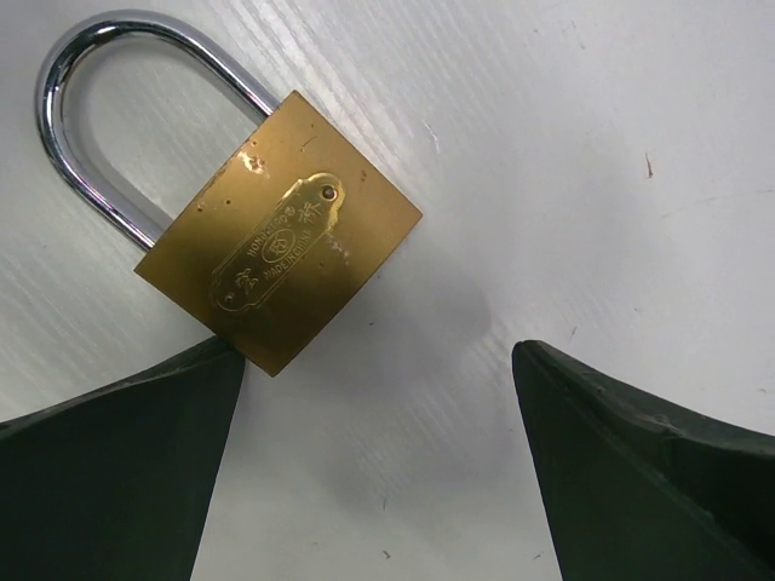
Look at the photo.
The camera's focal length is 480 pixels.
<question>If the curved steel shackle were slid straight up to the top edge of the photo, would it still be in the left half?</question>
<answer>yes</answer>
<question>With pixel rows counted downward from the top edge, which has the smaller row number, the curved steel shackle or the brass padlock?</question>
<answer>the curved steel shackle</answer>
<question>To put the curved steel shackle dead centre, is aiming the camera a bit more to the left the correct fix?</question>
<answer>yes</answer>
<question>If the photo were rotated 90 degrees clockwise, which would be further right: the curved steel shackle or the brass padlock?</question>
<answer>the curved steel shackle</answer>
